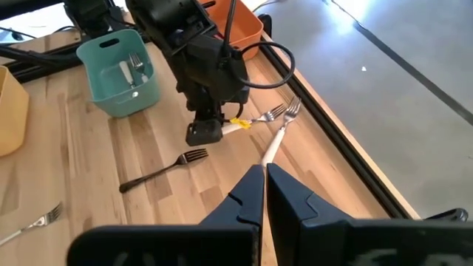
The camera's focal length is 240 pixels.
**What is the depth value of the fork at (196,154)? Tell me briefly.**
Maybe 47.3 centimeters.

**How wide must the gripper open to fit around the green bin at (120,99)? Tell me briefly.**
Somewhere near 14.3 centimeters.

